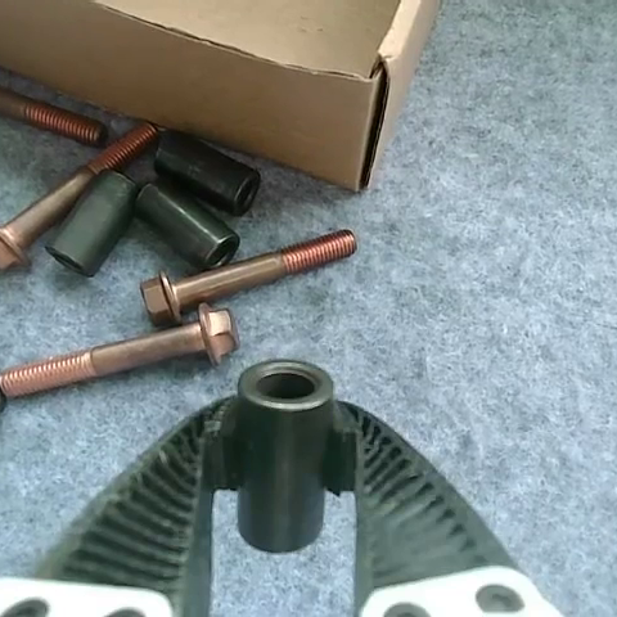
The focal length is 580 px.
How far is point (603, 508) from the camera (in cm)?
18.5
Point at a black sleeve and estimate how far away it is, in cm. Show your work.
Location: (280, 444)
Opposite edges: (265, 550), (284, 361)
Size in pixels = √((284 − 265)² + (550 − 361)²) = 190 px
Real size ≈ 3.8 cm
Distance = focal length × real size / size in pixels = 580 × 3.8 / 190 = 11.6 cm
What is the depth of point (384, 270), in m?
0.209
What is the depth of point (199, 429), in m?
0.113
